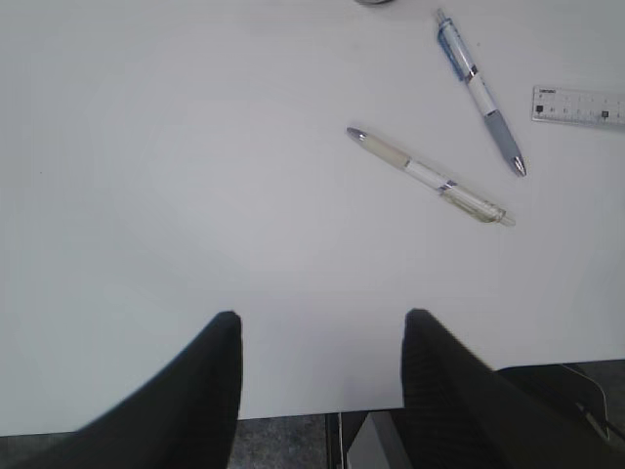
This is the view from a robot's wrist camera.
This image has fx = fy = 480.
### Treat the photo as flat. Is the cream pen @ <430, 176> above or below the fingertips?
In the photo, the cream pen @ <430, 176> is above the fingertips.

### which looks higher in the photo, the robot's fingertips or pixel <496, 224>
Pixel <496, 224> is higher in the photo.

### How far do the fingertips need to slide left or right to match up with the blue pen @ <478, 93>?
Looks like 12.6 centimeters to the right.

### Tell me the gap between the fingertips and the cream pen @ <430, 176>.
Distance is 27.4 centimeters.

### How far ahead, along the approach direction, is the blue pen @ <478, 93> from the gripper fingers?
Something like 29.0 centimeters.

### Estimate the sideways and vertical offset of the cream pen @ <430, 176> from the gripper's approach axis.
It's 8.7 centimeters to the right and 3.0 centimeters down in the gripper's frame.

